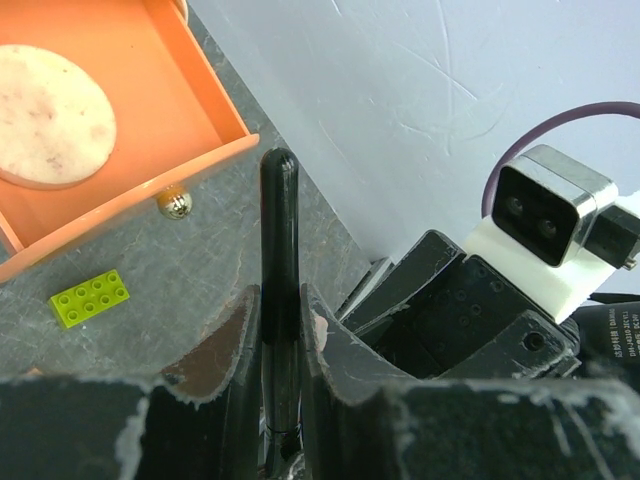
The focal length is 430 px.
### Find the real distance, not the image one, between point x=254, y=355 and point x=565, y=259. Spell it out.
sixteen centimetres

### Find the real distance, not the image one, between point x=635, y=171 and point x=95, y=196. Spell it out.
fifty-four centimetres

### Find the real distance, not the image one, between point x=433, y=325 and point x=304, y=211. Spell it out.
forty-four centimetres

